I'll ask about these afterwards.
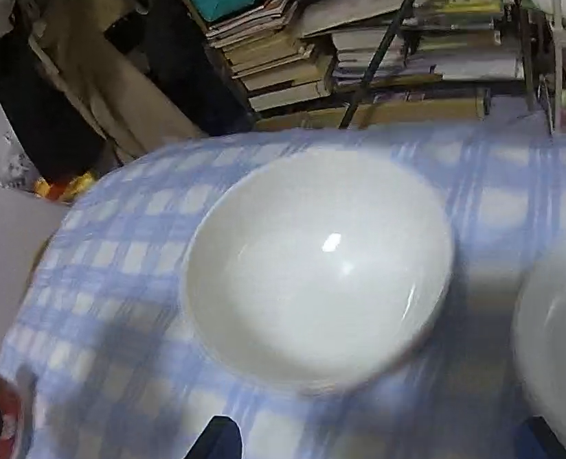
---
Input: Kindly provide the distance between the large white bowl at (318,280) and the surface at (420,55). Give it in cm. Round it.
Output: 77
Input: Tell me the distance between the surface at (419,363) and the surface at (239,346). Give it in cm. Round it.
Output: 9
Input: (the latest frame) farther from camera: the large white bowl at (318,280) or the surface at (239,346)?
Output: large white bowl at (318,280)
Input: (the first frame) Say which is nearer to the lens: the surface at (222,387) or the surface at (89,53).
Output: surface at (222,387)
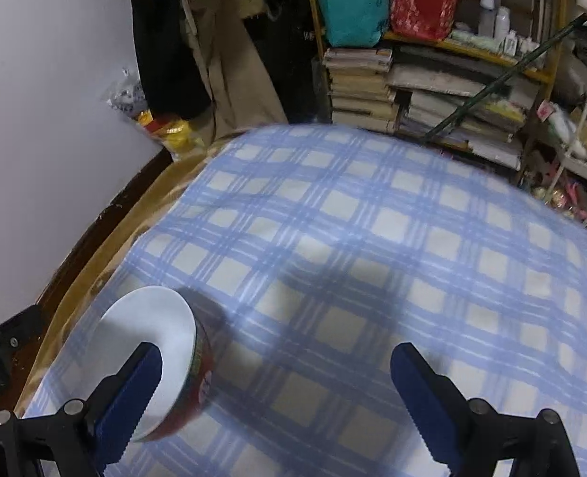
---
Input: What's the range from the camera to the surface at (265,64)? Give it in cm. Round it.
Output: 78
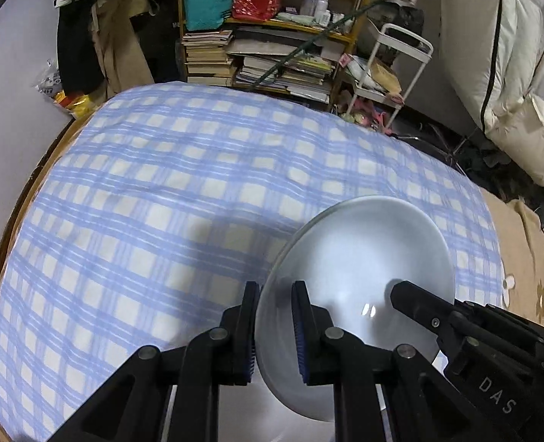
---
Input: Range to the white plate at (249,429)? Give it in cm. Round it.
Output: 17
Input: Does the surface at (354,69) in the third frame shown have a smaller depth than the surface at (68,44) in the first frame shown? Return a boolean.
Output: true
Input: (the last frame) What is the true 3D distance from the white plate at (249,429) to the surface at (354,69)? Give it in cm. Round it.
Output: 96
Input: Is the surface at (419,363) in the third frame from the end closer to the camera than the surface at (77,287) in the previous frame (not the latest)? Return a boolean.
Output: true
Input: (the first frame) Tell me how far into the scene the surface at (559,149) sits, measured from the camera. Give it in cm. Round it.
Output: 25
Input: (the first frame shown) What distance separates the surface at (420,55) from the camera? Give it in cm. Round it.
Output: 85
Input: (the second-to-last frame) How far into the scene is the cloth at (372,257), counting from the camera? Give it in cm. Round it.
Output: 24
